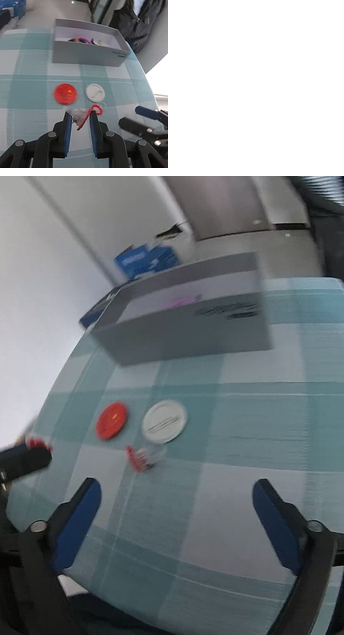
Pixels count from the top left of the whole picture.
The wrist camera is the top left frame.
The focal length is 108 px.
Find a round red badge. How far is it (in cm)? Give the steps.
Pixel: (65, 93)
Opposite edges: (53, 94), (77, 94)
Size in pixels = 77 - 53 = 24 px
Real size ~ 4.5 cm
Depth = focal length * real size / size in pixels = 108 * 4.5 / 24 = 20.2 cm
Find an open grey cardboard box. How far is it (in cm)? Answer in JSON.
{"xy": [89, 55], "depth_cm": 22.9}
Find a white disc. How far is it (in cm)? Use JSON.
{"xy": [95, 91], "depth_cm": 22.5}
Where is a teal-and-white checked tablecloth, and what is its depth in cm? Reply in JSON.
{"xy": [27, 91], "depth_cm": 18.6}
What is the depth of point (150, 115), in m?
0.182
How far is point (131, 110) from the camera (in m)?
0.229
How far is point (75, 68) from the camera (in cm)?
24.0
